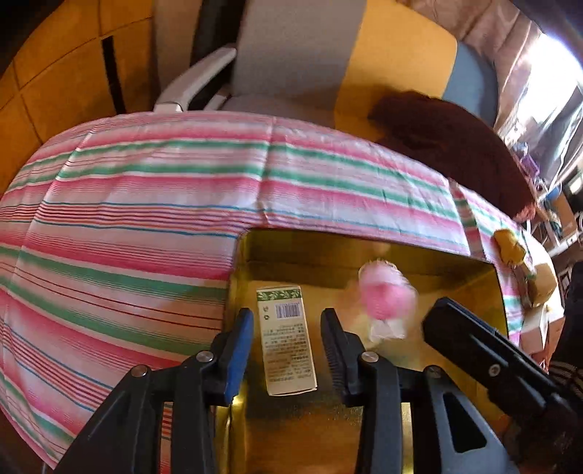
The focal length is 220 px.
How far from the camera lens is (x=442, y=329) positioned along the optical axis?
0.074m

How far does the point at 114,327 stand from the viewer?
138mm

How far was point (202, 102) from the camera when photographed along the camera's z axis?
0.649 meters

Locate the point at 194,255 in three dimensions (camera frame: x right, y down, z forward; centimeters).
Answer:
(-7.9, 0.1, 17.9)

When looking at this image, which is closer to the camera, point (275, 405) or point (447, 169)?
point (275, 405)

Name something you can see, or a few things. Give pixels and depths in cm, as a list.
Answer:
- gold metal tin (470,288): 20.4 cm
- small white-and-green box (286,339): 13.0 cm

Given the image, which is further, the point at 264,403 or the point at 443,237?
the point at 443,237

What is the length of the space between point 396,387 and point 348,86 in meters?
0.831

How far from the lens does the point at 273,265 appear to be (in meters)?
0.185

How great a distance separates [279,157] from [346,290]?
16.7 cm

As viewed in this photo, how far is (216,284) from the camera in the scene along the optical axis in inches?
6.79

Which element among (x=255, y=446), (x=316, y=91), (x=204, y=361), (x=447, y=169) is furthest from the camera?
(x=316, y=91)

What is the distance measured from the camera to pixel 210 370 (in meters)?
0.071

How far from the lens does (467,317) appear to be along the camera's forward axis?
0.067m

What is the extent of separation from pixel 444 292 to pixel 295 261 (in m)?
0.177

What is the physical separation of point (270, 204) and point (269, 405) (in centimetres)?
17.7

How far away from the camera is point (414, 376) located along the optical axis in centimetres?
6.7

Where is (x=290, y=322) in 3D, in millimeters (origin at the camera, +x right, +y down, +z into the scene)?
(2, 42, 135)
